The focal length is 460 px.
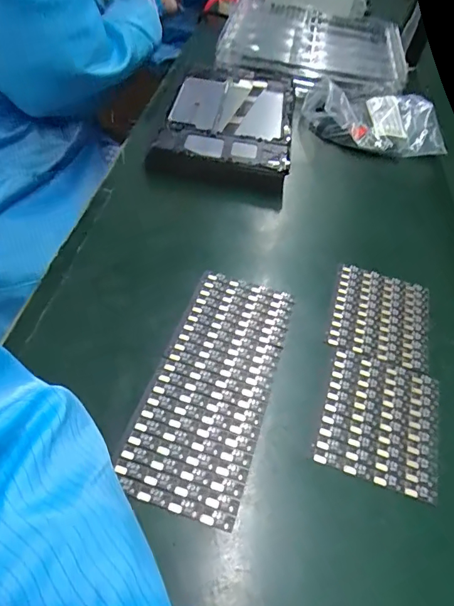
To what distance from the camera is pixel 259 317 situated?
15.38 inches

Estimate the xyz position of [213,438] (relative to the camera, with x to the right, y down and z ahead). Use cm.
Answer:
(-0.9, 9.1, 31.2)

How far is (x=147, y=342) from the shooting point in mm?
364

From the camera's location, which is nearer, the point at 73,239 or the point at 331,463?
the point at 331,463

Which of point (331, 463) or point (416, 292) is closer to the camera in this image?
point (331, 463)

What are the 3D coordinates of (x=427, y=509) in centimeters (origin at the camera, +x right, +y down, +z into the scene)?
(12.9, 13.2, 29.8)

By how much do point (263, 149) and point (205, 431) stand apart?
354mm

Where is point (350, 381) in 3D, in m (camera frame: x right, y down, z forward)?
(0.095, 0.060, 0.355)

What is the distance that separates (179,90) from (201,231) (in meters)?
0.265

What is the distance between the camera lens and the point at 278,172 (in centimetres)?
51.8

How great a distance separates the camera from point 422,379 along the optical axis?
364 millimetres

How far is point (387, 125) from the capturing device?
2.025 ft

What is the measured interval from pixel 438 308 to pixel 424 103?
1.165 ft

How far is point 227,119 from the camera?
592mm

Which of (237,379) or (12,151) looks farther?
(12,151)

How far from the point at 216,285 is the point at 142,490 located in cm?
18.4

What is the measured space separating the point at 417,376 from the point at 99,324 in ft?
0.846

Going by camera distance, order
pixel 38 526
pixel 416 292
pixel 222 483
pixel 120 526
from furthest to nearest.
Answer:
pixel 416 292, pixel 222 483, pixel 120 526, pixel 38 526

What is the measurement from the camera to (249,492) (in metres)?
0.289

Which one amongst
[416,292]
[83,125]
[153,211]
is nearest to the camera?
[416,292]

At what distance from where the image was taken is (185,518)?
27.6cm

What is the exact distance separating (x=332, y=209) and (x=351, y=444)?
397 millimetres

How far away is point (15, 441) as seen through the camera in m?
0.215
